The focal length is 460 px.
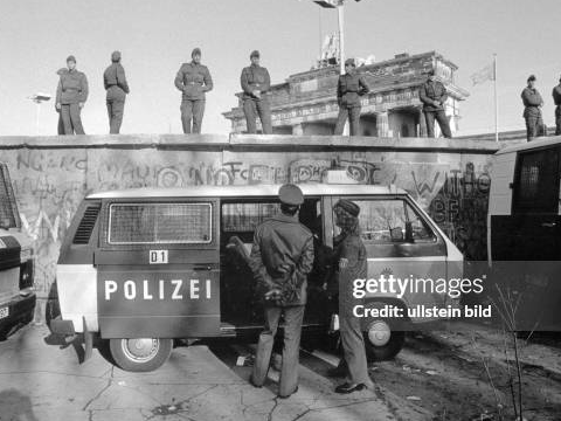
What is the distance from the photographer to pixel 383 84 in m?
25.2

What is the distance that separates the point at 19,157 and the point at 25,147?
0.22m

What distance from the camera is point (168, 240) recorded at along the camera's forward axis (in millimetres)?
5021

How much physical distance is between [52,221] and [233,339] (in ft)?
17.8

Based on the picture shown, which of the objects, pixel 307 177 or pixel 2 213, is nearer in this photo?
pixel 2 213

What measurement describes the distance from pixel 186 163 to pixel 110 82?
2456mm

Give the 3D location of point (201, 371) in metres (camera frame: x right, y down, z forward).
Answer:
(-0.89, 1.82, 5.23)

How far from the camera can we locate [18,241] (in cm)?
588

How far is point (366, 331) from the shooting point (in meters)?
5.22

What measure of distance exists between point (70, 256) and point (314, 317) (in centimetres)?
272

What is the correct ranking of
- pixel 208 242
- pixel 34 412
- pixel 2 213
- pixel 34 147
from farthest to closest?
pixel 34 147 > pixel 2 213 > pixel 208 242 > pixel 34 412

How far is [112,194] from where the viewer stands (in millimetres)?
5030

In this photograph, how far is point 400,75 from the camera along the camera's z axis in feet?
81.3

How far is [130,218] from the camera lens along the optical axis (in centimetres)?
501

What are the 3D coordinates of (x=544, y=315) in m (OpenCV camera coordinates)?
(3.77, 1.50, 6.68)

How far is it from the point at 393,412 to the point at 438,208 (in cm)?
654

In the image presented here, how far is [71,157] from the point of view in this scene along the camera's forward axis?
921 centimetres

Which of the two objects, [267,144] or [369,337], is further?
[267,144]

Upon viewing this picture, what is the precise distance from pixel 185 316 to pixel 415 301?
2551 mm

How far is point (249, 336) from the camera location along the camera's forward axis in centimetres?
511

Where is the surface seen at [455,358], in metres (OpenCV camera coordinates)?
(2.10, 1.78, 5.58)

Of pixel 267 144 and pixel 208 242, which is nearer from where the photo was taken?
pixel 208 242

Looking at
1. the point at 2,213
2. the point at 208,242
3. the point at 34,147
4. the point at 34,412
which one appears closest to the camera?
the point at 34,412
